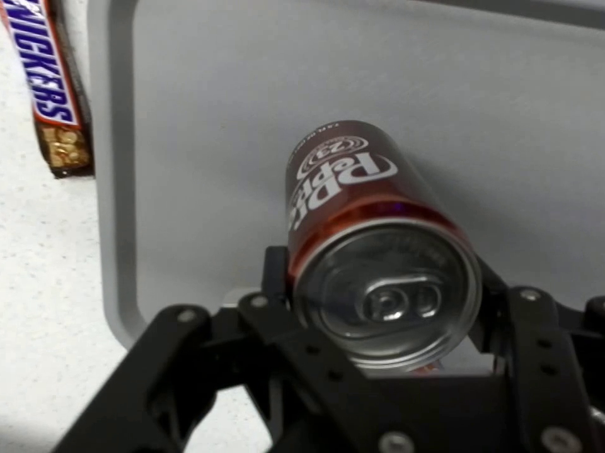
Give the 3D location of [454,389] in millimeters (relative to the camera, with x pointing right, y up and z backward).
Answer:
(30, -32, -92)

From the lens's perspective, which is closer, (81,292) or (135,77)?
(135,77)

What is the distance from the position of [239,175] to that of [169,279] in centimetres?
10.0

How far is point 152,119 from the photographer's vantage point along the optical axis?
0.28 m

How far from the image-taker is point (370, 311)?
14.3cm

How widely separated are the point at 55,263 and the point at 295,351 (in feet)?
0.99

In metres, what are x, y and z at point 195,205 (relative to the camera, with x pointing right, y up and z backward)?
(-0.073, 0.014, -0.309)

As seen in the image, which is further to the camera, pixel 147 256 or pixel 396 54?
pixel 147 256

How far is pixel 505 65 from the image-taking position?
0.27m

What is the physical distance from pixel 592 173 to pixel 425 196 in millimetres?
208

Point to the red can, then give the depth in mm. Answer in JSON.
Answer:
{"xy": [372, 232], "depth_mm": 133}

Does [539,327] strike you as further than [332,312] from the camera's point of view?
No

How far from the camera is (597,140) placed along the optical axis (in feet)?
0.94

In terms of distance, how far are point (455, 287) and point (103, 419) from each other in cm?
10.1

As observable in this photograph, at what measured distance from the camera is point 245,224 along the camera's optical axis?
315 millimetres

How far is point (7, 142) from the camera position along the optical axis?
29.2 cm

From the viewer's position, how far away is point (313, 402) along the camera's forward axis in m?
0.08

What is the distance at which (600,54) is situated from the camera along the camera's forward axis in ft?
0.86
